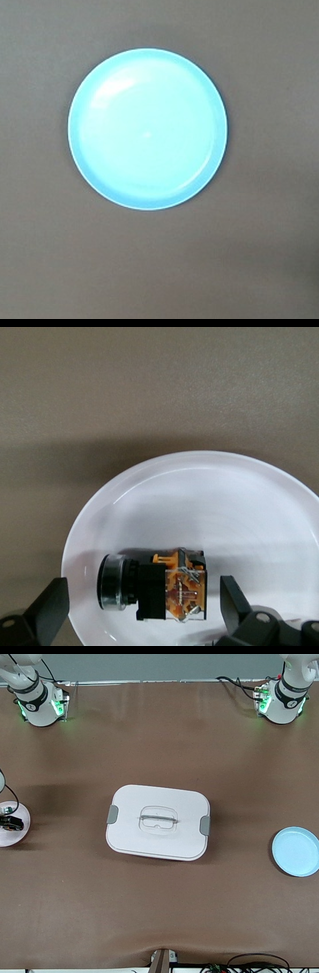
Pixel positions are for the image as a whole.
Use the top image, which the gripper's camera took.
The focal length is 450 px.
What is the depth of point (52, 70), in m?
0.53
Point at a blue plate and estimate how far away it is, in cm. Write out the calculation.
Position in the image: (146, 127)
Endpoints: (67, 129), (228, 129)
Size in the image = 228 - 67 = 161 px
True size ≈ 18.8 cm
Distance = focal length * true size / size in the image = 450 * 18.8 / 161 = 52.5 cm
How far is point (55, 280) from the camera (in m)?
0.58
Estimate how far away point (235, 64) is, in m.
0.52
